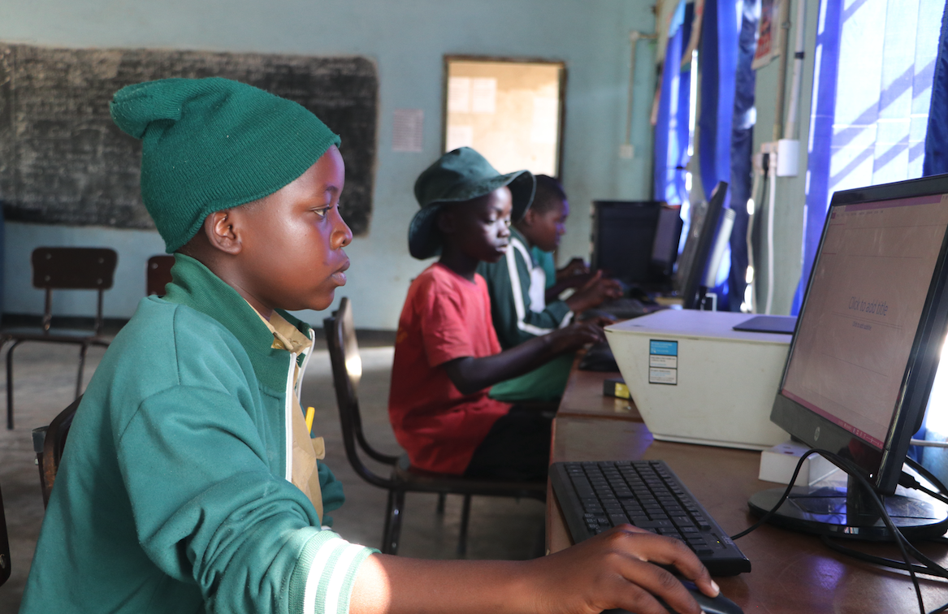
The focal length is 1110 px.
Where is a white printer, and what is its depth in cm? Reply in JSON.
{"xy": [703, 377], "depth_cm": 154.3}
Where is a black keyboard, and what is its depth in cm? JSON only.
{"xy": [641, 508], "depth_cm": 129.0}
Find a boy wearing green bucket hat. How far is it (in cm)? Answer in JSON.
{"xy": [465, 331], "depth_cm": 206.6}
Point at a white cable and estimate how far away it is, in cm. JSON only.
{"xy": [770, 227], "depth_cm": 238.3}
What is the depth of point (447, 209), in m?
2.254
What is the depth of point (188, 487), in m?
1.080
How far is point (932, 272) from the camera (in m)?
1.179
